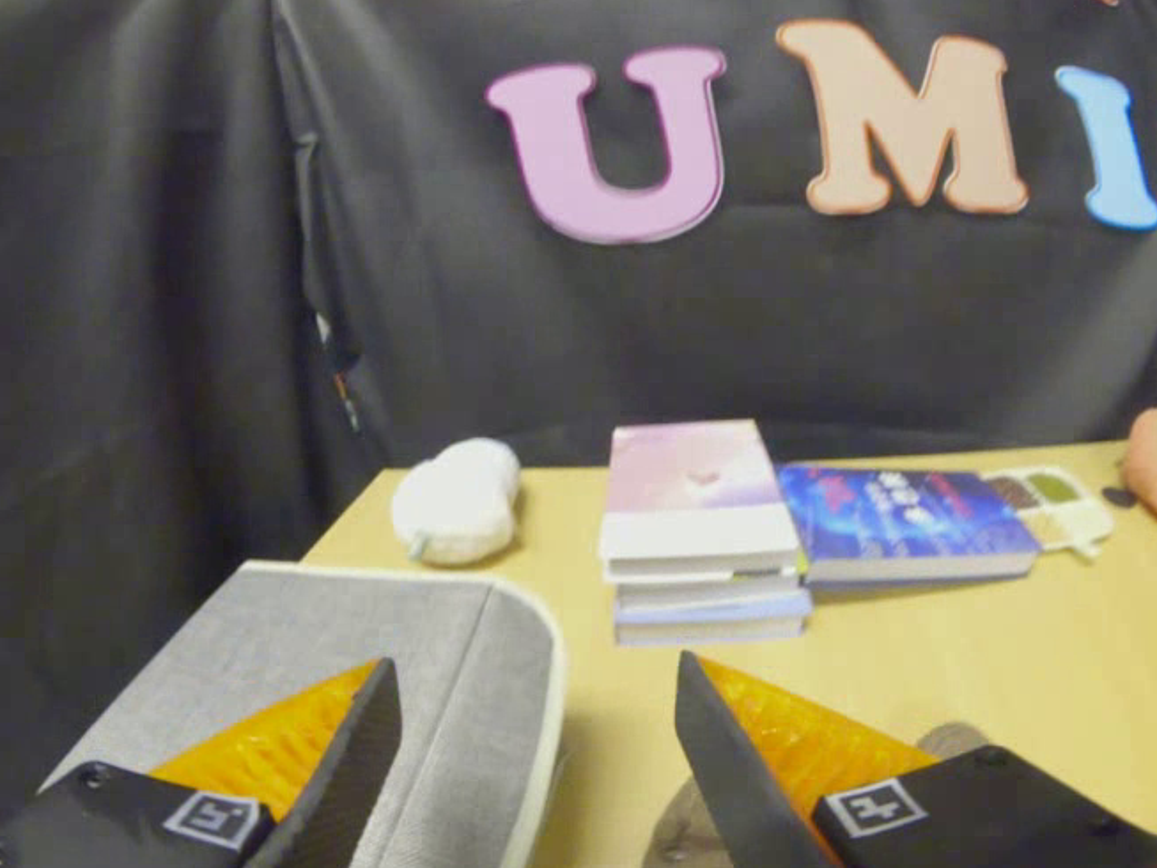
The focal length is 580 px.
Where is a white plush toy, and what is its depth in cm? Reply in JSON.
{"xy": [452, 498], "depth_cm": 62.3}
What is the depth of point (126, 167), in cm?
48.6
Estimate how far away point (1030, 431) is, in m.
0.744
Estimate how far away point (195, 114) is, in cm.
57.6
